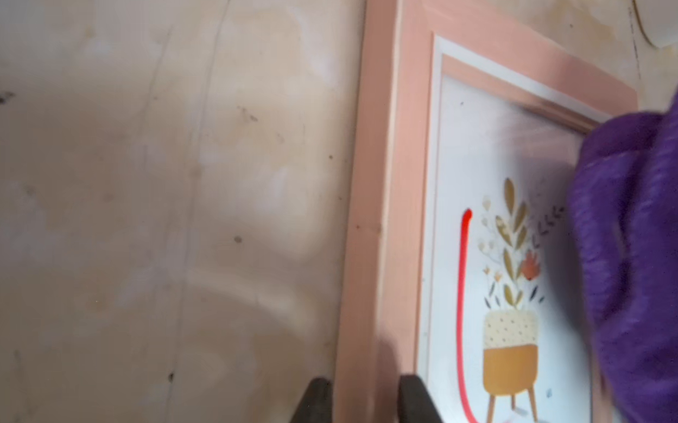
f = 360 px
Prompt: Report the depth difference of the spot at pixel x=513, y=140 with respect to the spot at pixel x=25, y=119.
Response: 0.058 m

Prompt: Give me the range from the camera to the spot at pixel x=254, y=218.
Response: 0.106 m

Prompt: i need the depth for the spot at pixel x=223, y=100
Response: 0.103 m

Prompt: What's the range from the camera to the spot at pixel x=186, y=147?
Response: 0.098 m

